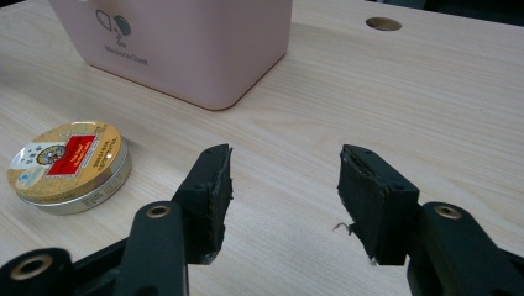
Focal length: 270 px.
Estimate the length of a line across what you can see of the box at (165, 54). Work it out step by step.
True span ≈ 22.3 cm
Edge pixels: (80, 54), (283, 54)
Span in pixels = 283 − 80 = 203 px
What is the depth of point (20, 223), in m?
0.172
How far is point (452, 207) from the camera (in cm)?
6.8
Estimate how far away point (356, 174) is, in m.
0.087
